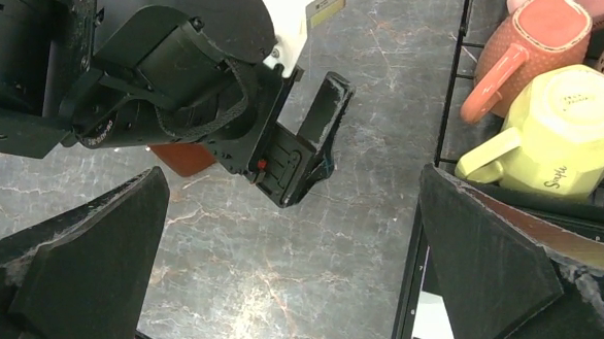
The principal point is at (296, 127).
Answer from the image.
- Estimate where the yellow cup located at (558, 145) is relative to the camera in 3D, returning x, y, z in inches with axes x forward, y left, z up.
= (11.7, -6.9, -0.5)
